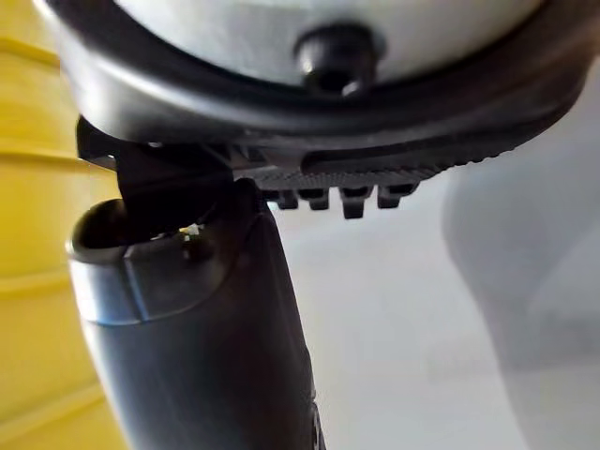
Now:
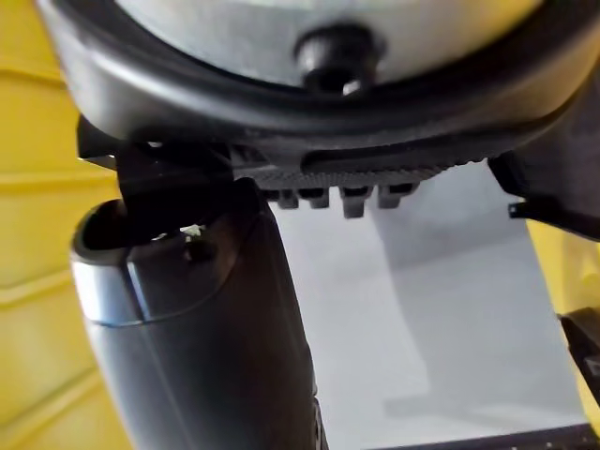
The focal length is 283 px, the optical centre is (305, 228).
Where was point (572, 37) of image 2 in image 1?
on the gripper
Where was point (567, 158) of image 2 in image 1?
out of view
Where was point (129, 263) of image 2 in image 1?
on the gripper
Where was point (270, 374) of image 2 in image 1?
on the gripper
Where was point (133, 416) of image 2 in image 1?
moved
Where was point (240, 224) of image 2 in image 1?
on the gripper
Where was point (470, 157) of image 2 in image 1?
on the gripper
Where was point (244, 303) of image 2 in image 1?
on the gripper
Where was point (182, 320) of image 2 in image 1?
on the gripper
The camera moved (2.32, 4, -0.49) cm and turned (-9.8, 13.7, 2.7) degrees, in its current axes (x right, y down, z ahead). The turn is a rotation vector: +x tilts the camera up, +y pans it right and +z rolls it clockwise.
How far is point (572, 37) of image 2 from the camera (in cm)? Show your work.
In image 1: it moves with the camera, so can't triangulate
Estimated depth ~ 5.0 cm
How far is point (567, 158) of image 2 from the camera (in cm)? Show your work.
In image 1: out of view, so can't triangulate
Estimated depth ~ 16.7 cm
